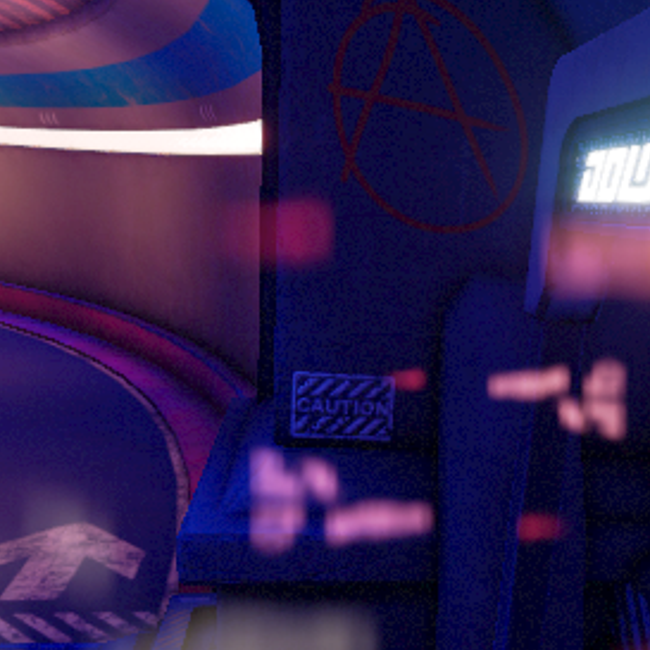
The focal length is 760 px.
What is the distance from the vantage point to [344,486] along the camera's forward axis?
6.73 meters

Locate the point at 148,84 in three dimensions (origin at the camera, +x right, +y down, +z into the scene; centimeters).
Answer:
(-540, -759, 2825)

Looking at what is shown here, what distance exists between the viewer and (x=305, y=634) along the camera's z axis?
6760mm

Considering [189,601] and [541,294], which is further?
[189,601]

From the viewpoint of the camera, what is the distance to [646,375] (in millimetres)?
6860

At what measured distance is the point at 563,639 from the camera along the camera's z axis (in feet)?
18.1

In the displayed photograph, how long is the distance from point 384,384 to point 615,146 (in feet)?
14.9

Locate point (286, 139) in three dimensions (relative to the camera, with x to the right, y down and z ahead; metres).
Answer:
(-0.23, -1.42, 6.55)

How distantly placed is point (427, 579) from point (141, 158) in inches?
1095

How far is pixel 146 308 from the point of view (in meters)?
32.9

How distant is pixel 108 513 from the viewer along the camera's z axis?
667 inches

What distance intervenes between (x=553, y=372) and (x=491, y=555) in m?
2.96

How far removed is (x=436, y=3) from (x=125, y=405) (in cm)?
2094

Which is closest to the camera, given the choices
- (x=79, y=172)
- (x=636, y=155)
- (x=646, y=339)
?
(x=636, y=155)

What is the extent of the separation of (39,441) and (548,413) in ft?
66.9

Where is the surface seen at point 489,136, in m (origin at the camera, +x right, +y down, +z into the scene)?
(1.43, -1.53, 6.55)

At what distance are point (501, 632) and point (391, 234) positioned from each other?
155 inches

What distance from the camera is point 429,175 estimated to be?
6590 mm

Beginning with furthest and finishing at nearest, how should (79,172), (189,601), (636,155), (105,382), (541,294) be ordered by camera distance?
(79,172) → (105,382) → (189,601) → (541,294) → (636,155)

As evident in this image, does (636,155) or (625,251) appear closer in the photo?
(636,155)

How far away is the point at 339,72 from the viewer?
255 inches

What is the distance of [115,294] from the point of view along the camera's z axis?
1381 inches
